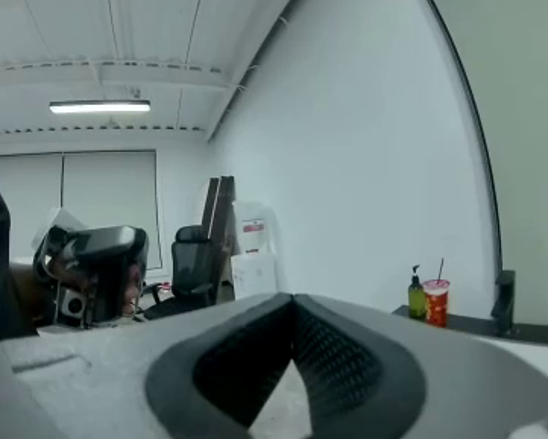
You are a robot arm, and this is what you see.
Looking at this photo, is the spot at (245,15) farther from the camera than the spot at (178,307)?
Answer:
no
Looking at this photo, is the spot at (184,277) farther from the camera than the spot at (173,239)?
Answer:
no
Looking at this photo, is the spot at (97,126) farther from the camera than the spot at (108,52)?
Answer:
yes
